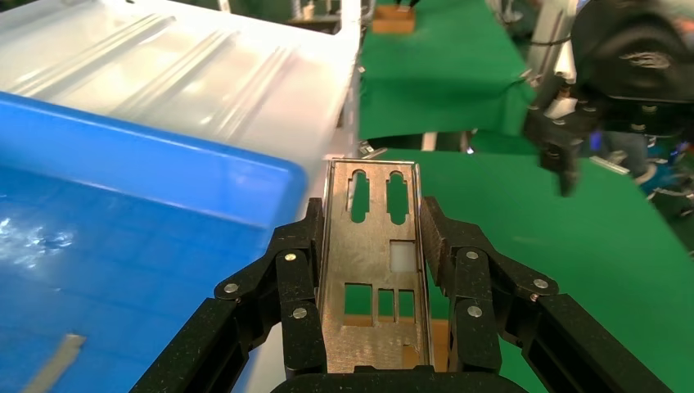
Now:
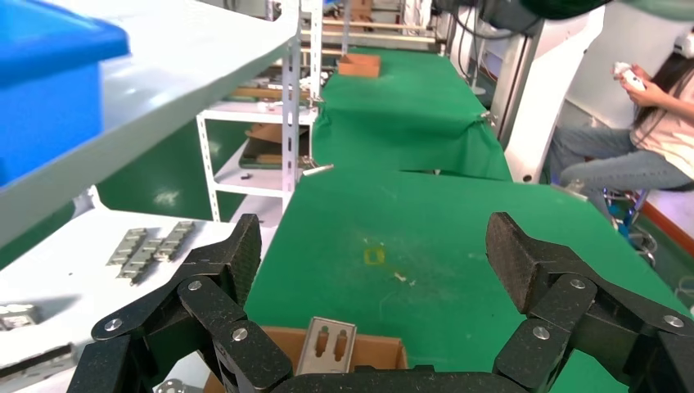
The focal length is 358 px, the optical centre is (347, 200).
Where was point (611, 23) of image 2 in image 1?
out of view
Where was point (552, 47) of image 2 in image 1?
out of view
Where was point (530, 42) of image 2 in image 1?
out of view
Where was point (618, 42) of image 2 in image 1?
out of view
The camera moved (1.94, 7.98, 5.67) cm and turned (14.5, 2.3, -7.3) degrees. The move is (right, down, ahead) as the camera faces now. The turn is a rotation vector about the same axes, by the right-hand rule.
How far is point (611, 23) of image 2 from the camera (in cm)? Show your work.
In image 1: out of view, so can't triangulate
Depth ≈ 277.4 cm
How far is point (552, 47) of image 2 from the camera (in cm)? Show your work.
In image 1: out of view, so can't triangulate
Depth ≈ 153.6 cm
